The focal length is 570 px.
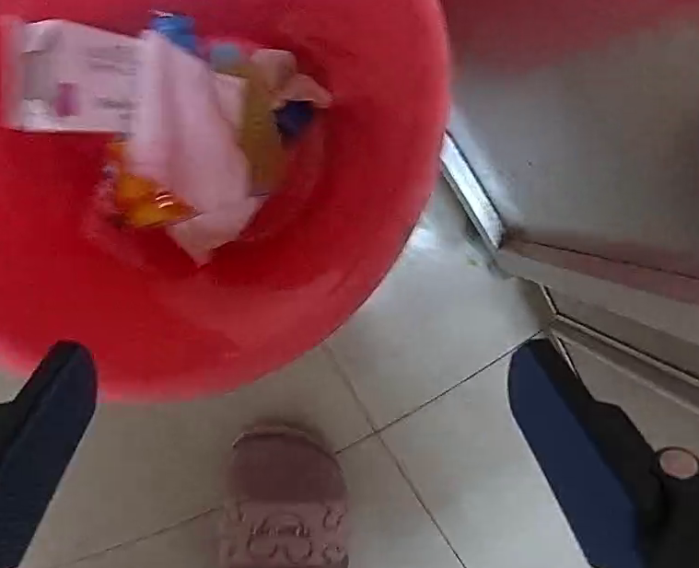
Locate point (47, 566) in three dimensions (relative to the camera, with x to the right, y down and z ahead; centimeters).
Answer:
(-26.9, 27.8, 42.3)

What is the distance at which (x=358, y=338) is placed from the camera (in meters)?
0.414

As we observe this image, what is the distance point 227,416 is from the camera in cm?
41.8

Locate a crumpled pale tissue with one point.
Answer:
[189,154]

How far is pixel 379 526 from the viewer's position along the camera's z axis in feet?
1.416

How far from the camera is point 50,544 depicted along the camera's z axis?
1.380 feet

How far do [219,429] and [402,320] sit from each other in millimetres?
163

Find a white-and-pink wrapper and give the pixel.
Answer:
(78, 85)

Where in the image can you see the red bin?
[161,108]

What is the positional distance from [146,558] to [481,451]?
0.296m

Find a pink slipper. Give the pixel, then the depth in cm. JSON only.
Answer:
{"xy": [290, 513], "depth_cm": 41.5}

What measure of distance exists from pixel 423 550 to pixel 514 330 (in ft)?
0.661

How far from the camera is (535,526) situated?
44.0 cm

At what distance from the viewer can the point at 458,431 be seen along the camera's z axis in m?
0.421

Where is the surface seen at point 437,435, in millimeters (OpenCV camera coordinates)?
(69, 118, 421)

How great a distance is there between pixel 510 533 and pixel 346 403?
19.3 centimetres

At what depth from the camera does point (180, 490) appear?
423 millimetres

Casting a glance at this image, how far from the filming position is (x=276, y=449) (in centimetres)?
41.1
